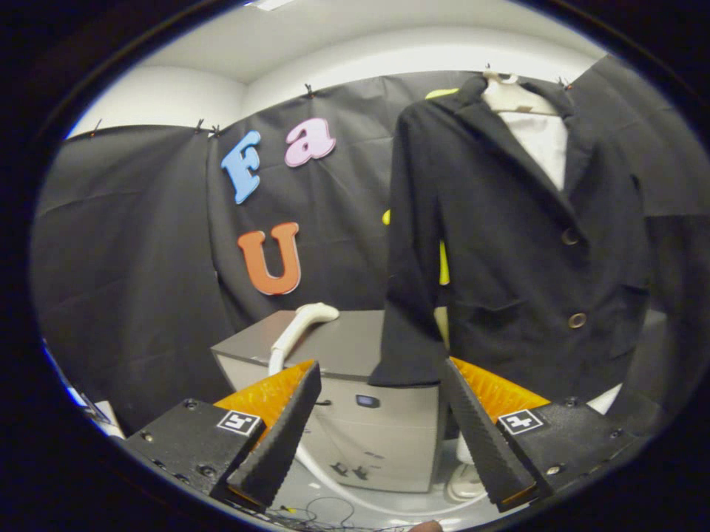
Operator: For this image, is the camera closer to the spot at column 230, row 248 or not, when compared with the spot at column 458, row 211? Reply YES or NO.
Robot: NO
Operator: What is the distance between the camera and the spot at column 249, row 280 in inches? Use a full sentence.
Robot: The estimated depth of the spot at column 249, row 280 from the camera is 35.8 inches.
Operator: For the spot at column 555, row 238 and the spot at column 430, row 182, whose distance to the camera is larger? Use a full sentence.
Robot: Checking the spot at column 555, row 238 against the spot at column 430, row 182, the farther from the camera turns out to be the spot at column 430, row 182.
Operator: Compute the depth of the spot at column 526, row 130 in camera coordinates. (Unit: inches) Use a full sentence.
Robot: The range from the camera to the spot at column 526, row 130 is 8.6 inches.
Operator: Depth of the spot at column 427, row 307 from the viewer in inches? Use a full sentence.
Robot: From where the picture was taken, the spot at column 427, row 307 is about 12.6 inches away.
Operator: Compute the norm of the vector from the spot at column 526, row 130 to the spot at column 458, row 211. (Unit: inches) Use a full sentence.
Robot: As the crow flies, the spot at column 526, row 130 to the spot at column 458, row 211 is 7.9 inches.
